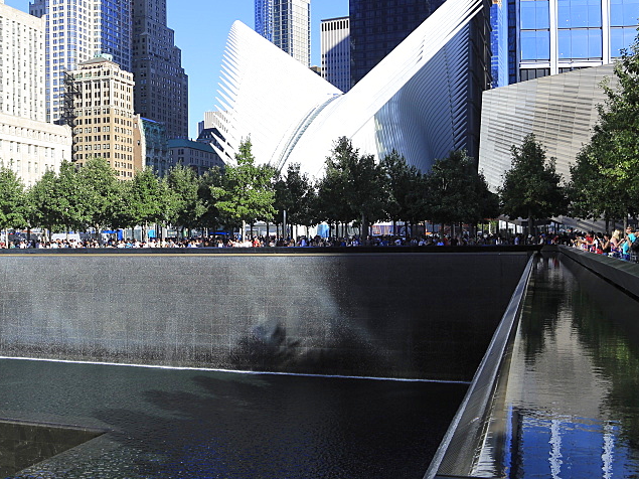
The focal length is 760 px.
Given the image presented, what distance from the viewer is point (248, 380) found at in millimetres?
20997

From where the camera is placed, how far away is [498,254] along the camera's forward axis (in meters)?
21.0

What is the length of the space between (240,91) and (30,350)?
155 feet

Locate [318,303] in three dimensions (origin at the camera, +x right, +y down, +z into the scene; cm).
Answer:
(-4, 182, 2178)

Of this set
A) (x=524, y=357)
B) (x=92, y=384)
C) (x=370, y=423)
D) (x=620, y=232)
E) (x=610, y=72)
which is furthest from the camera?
(x=610, y=72)

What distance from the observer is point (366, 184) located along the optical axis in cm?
5206

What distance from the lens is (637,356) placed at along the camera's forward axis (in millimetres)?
6452

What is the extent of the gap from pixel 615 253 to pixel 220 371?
14.4 metres

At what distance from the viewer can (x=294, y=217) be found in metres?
57.3

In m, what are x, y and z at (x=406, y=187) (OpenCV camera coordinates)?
(6.06, -3.67, 54.44)

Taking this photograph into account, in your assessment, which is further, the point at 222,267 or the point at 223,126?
the point at 223,126

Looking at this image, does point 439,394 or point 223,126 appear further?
point 223,126

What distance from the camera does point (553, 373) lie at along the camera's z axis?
535 cm

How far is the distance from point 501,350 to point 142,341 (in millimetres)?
19295

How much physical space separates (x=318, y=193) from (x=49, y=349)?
34629 mm

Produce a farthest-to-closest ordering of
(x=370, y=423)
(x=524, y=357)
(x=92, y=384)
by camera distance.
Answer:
1. (x=92, y=384)
2. (x=370, y=423)
3. (x=524, y=357)

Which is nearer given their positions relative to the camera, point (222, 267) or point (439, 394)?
point (439, 394)

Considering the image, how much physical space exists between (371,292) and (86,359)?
9.53 meters

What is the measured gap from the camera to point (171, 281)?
23.2 m

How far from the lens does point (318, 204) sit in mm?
53145

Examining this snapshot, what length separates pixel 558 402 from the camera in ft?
14.3

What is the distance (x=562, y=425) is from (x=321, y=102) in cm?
7070

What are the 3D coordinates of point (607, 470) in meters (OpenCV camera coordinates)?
(1.09, 0.88, 3.04)
